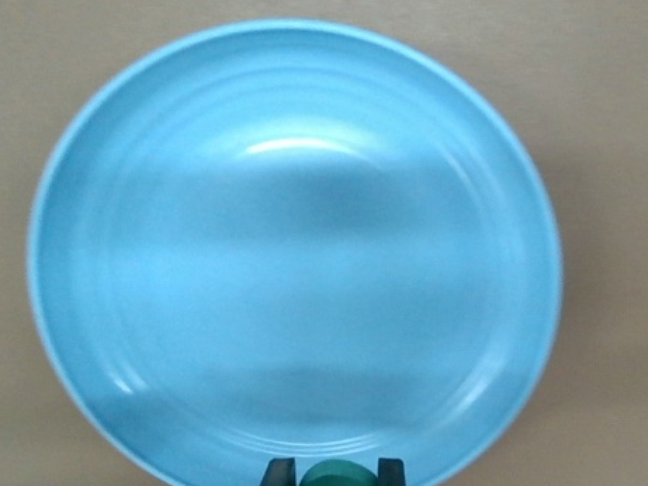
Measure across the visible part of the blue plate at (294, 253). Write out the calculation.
Physical size ≈ 19.4 cm
Edges: (30, 282), (557, 239)
Size in the image = √((557 - 30)² + (282 - 239)²) = 529 px
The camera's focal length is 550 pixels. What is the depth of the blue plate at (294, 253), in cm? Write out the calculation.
Depth = focal length · physical size / size in the image = 550 · 19.4 / 529 = 20.2 cm
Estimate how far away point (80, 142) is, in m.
0.19
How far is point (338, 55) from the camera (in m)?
0.19
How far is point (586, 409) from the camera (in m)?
0.25
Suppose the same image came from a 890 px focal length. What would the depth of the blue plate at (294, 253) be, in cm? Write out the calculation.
Depth = focal length · physical size / size in the image = 890 · 19.4 / 529 = 32.6 cm
